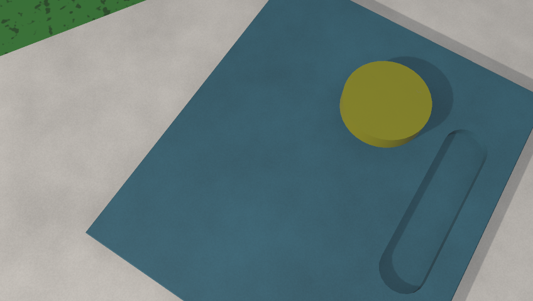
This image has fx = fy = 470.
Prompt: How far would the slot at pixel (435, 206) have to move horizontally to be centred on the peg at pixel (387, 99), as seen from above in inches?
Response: 2.4

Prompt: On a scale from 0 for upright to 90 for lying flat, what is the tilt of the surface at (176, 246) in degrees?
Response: 90

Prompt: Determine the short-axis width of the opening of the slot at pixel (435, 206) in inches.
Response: 0.9

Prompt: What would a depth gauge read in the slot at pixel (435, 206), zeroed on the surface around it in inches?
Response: 0.2

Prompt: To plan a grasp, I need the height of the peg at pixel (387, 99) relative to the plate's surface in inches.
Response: 0.4

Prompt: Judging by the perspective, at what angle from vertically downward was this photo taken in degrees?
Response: 22

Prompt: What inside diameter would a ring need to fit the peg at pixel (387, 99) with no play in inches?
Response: 1.9

